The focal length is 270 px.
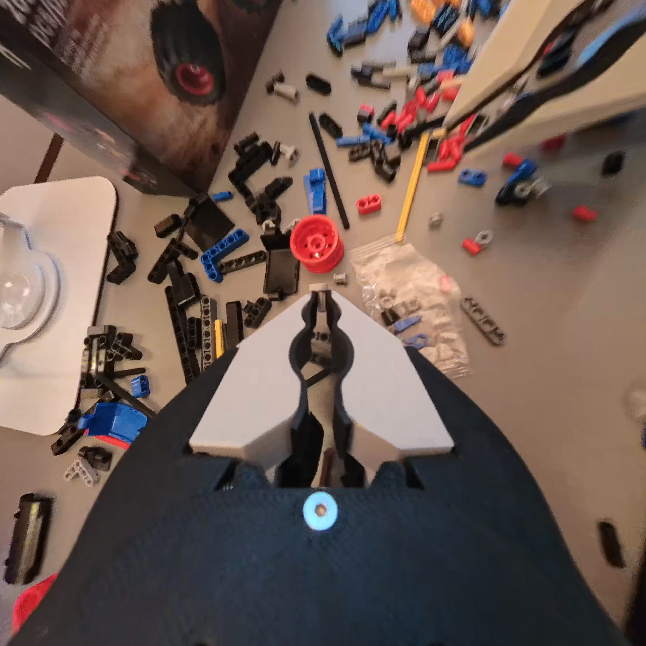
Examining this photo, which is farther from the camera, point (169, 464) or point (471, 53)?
point (471, 53)

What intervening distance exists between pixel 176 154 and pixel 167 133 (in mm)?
12

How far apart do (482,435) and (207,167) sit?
24.4 cm

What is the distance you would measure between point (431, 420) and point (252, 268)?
163mm

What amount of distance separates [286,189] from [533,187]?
15.3 cm

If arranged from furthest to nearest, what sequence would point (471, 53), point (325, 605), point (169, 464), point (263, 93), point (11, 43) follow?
point (263, 93), point (471, 53), point (11, 43), point (169, 464), point (325, 605)

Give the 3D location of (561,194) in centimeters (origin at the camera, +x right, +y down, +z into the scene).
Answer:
(13.3, -7.2, 15.1)

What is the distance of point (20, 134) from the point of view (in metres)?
0.297

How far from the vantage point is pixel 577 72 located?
91 mm

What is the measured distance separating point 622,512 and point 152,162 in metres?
0.324

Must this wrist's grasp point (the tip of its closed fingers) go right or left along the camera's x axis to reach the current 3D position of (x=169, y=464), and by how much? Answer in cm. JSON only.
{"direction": "left", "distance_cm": 3.4}

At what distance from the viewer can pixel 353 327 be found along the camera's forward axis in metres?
0.105

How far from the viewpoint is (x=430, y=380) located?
82mm

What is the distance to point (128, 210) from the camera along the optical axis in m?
0.237

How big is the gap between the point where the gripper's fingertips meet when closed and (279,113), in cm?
16.2

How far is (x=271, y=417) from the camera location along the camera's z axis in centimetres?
7.1

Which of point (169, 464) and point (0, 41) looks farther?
point (0, 41)

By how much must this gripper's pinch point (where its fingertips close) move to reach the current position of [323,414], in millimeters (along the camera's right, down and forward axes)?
(0, 72, 17)

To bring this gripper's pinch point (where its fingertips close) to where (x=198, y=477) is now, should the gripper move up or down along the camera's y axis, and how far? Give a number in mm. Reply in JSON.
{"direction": "down", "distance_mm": 48}

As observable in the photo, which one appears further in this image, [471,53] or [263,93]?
[263,93]

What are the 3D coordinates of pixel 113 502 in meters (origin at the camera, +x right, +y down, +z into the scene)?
(-0.042, 0.036, 0.054)

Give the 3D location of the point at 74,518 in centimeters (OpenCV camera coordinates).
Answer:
(-18.6, 14.7, 20.3)

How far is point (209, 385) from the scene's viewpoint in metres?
0.080

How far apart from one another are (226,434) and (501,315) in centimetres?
15.3

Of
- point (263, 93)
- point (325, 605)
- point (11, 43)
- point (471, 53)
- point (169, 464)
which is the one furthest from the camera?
point (263, 93)

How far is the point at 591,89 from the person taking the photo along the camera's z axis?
0.085 meters

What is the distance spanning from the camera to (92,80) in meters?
0.135
